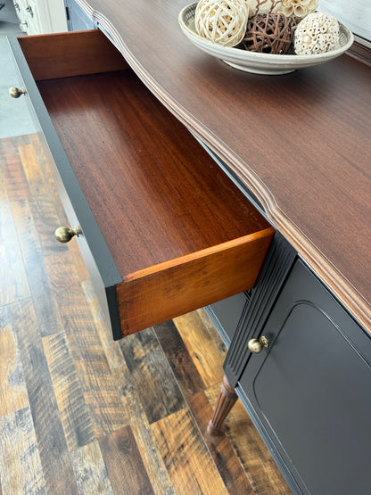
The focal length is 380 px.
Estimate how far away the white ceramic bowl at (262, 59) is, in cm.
39.5
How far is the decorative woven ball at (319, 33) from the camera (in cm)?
39.5
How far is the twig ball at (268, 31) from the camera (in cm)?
40.3
